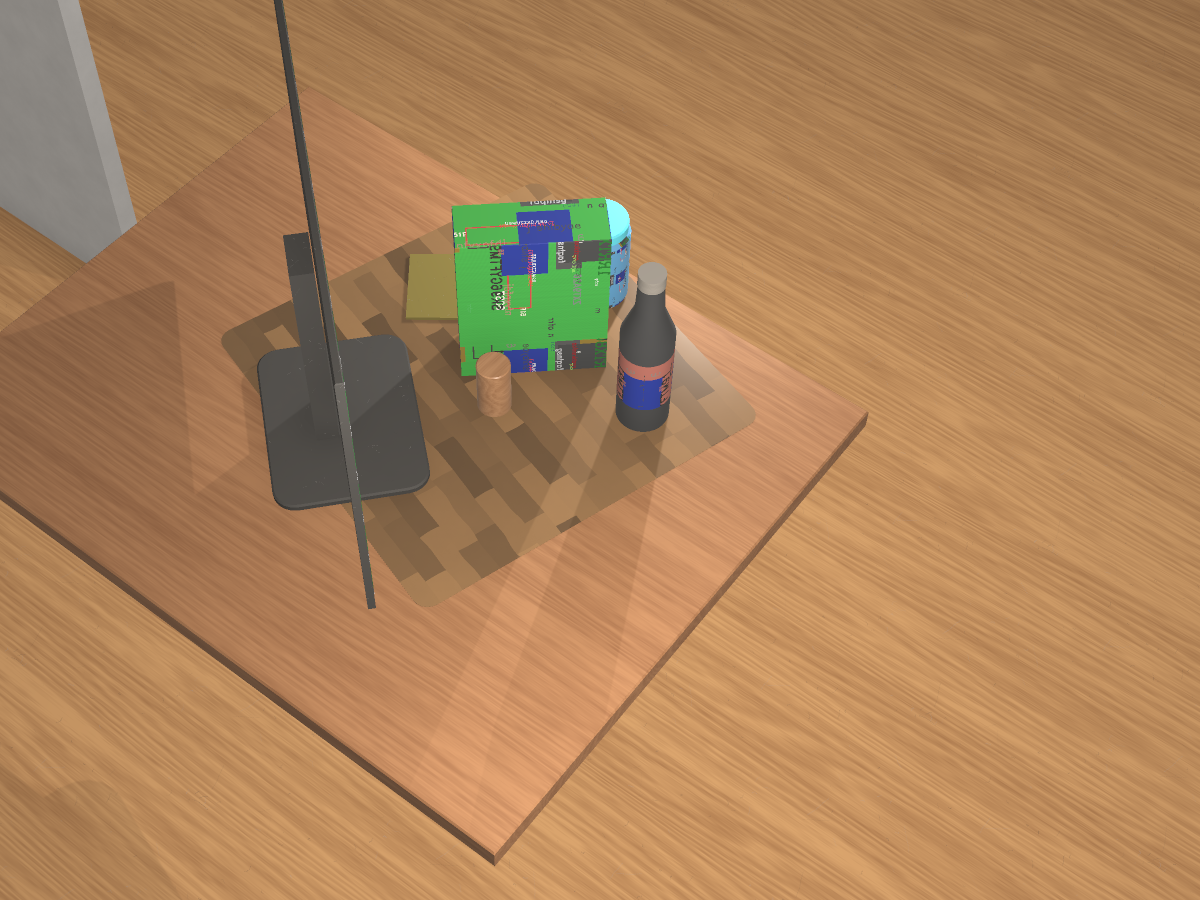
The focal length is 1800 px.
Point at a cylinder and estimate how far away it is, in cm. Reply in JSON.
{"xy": [493, 384], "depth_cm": 195.8}
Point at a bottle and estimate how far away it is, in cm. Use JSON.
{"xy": [646, 354], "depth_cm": 189.1}
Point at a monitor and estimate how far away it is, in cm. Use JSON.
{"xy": [367, 381], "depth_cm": 202.0}
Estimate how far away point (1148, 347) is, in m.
3.11
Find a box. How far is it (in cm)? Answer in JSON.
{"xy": [533, 283], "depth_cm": 192.3}
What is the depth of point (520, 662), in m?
1.83
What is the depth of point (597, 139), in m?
3.37
